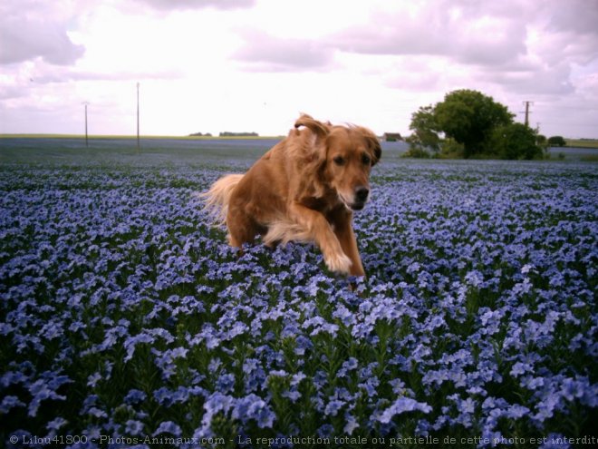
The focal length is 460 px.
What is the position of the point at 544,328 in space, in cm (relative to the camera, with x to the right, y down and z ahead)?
(145, 62, 273)

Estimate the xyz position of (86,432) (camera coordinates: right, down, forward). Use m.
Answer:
(-0.97, 0.95, 2.12)

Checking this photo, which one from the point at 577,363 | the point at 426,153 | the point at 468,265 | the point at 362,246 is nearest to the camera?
the point at 577,363

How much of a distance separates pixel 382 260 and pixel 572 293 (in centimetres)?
191

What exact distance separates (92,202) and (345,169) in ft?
20.4

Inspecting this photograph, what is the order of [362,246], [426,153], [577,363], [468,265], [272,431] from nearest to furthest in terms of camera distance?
1. [272,431]
2. [577,363]
3. [468,265]
4. [362,246]
5. [426,153]

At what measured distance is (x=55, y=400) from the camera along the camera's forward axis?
2574 millimetres

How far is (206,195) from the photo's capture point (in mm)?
8047

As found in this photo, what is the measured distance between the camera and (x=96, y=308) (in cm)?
372

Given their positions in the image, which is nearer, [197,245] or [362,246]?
[197,245]

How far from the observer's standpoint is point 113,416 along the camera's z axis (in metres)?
2.21

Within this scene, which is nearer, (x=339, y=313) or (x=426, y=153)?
(x=339, y=313)

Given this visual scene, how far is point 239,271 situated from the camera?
4789mm

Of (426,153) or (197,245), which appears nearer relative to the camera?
(197,245)

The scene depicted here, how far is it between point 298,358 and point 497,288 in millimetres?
2149

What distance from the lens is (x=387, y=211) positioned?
8.53 metres

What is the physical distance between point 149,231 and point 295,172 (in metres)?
2.56

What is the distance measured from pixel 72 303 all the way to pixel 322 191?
9.52ft

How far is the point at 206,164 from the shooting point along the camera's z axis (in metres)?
29.3

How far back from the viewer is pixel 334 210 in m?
5.56

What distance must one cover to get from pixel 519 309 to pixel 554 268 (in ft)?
4.71

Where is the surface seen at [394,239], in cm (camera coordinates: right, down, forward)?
(128, 19, 622)

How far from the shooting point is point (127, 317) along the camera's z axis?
12.1ft
